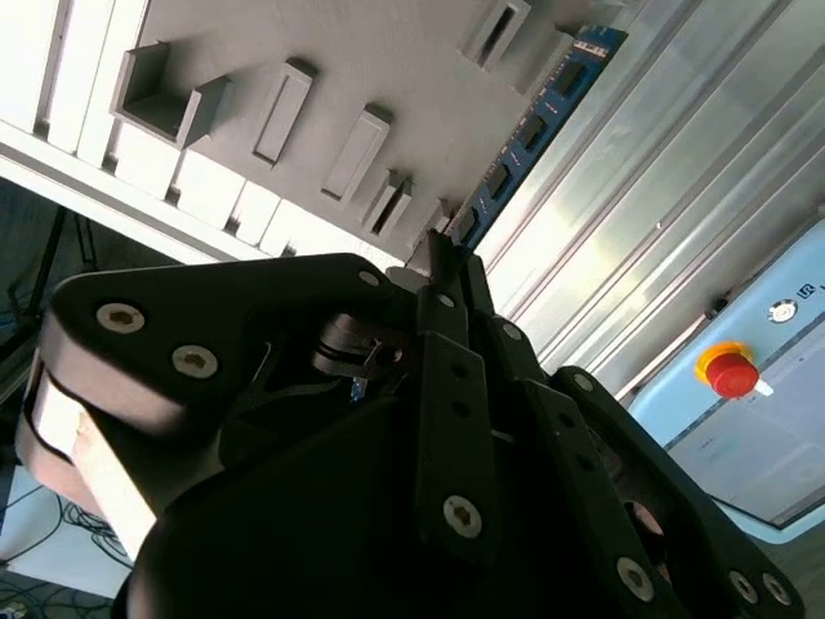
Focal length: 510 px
From the image, the width of the red button is estimated at 30 millimeters.
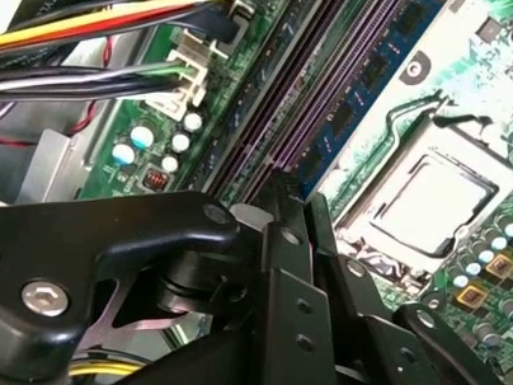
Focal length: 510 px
From the image, the width of the square silver processor is estimated at 55 millimeters.
